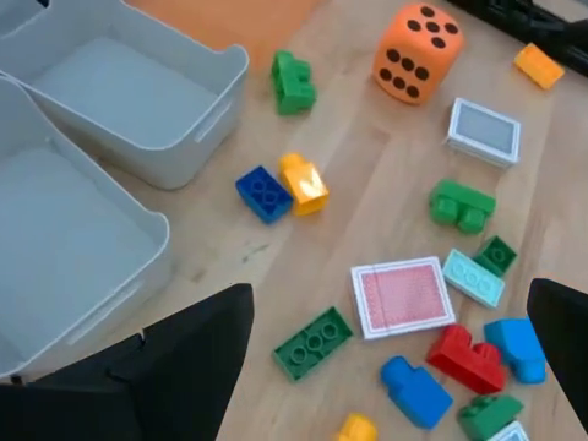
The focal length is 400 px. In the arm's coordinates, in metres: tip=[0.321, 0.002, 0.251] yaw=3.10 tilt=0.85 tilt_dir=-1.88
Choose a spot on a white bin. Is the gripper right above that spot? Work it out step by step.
White bin: at (64, 263)
Going straight down, the gripper lands at: (280, 380)
Gap right in the picture ~ -0.182 m
Gap up in the picture ~ 0.085 m
Picture right, in the arm's axes = (cos(yaw), sin(yaw)) = (cos(3.10), sin(3.10)) = (-0.999, 0.042)
Picture up, in the arm's axes = (-sin(yaw), cos(yaw)) = (-0.042, -0.999)
Move = gap right * picture right + gap up * picture up = -0.182 * (-0.999, 0.042) + 0.085 * (-0.042, -0.999) = (0.178, -0.093) m
Goal = tip + move = (0.321, 0.002) + (0.178, -0.093) = (0.499, -0.091) m
Length of the move = sqrt(0.178**2 + (-0.093)**2) = 0.201 m
Lined up (within 0.02 m)? 0.201 >= 0.02, so no
